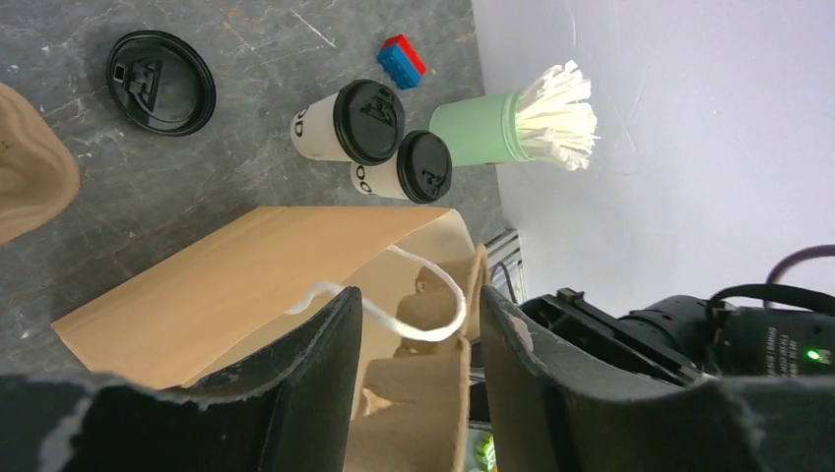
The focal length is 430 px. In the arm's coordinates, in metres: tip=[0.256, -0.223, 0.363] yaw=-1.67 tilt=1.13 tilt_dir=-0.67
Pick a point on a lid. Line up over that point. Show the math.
Lid: pixel (160, 84)
Where the gripper would land: (127, 254)
Gap right in the image ≈ 0.025 m
Gap up in the image ≈ 0.157 m
Image right, in the arm's axes = (cos(yaw), sin(yaw)) = (cos(-1.67), sin(-1.67)) = (-0.099, -0.995)
Image up, in the arm's axes = (-sin(yaw), cos(yaw)) = (0.995, -0.099)
Move = gap right · image right + gap up · image up = 0.025 · (-0.099, -0.995) + 0.157 · (0.995, -0.099) = (0.154, -0.040) m
Target = tip + move = (0.256, -0.223) + (0.154, -0.040) = (0.410, -0.263) m
Distance to move = √(0.154² + (-0.040)²) = 0.159 m
Lined up to begin with (within 0.02 m)? 0.159 ≥ 0.02, so no
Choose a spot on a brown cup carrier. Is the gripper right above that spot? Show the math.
Brown cup carrier: pixel (38, 167)
Where the gripper would land: (127, 254)
Gap right in the image ≈ -0.066 m
Gap up in the image ≈ 0.065 m
Image right, in the arm's axes = (cos(yaw), sin(yaw)) = (cos(-1.67), sin(-1.67)) = (-0.099, -0.995)
Image up, in the arm's axes = (-sin(yaw), cos(yaw)) = (0.995, -0.099)
Move = gap right · image right + gap up · image up = -0.066 · (-0.099, -0.995) + 0.065 · (0.995, -0.099) = (0.071, 0.059) m
Target = tip + move = (0.256, -0.223) + (0.071, 0.059) = (0.327, -0.164) m
Distance to move = √(0.071² + 0.059²) = 0.092 m
Lined up (within 0.02 m)? 0.092 ≥ 0.02, so no
